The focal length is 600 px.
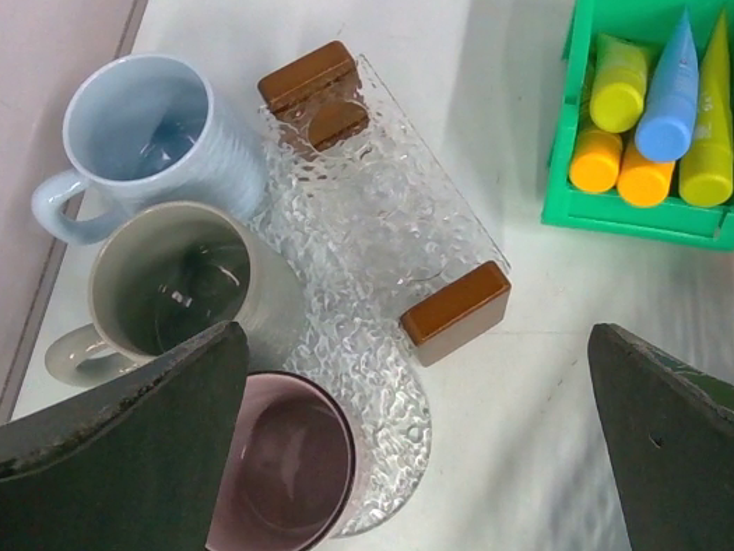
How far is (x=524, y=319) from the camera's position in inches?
14.91

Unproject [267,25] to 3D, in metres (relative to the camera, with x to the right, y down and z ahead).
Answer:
(-0.077, -0.197, 0.479)

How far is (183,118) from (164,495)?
1.165ft

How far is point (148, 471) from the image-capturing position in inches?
4.00

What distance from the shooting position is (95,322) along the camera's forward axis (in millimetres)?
317

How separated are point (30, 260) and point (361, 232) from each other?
25.8cm

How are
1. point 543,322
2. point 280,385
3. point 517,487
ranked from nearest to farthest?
point 280,385
point 517,487
point 543,322

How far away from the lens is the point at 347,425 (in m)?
0.288

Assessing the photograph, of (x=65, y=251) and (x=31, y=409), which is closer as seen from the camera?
(x=31, y=409)

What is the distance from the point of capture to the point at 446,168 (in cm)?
42.0

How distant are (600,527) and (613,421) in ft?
0.819

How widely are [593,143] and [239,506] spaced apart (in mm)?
287

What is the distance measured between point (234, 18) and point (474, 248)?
27.5 centimetres

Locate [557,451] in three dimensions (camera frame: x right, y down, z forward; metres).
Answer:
(0.114, 0.105, 0.352)

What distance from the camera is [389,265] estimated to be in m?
0.401

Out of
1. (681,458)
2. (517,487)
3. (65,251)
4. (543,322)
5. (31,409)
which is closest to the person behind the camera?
(681,458)

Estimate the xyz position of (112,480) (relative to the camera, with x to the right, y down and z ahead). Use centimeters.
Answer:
(-3.6, 3.0, 9.1)

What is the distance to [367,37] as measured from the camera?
463 mm

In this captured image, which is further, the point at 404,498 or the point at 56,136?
the point at 56,136

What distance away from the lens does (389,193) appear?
1.358 feet

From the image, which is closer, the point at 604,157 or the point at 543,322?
the point at 604,157

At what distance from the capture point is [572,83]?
1.116 ft

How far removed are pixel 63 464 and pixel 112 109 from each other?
356mm
